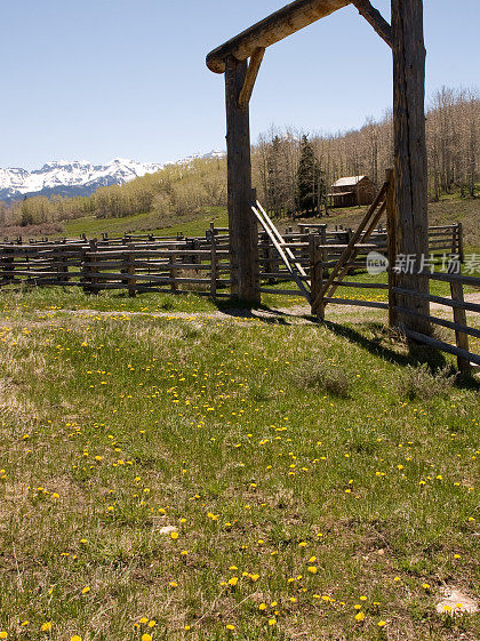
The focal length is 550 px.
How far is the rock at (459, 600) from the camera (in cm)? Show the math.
Opposite edges: (436, 605), (478, 610)
Real size ≈ 24.8 cm
Size in pixels = √((478 - 436)² + (610 - 605)²) = 42 px
Depth = focal length · real size / size in pixels = 550 · 24.8 / 42 = 324.8 cm
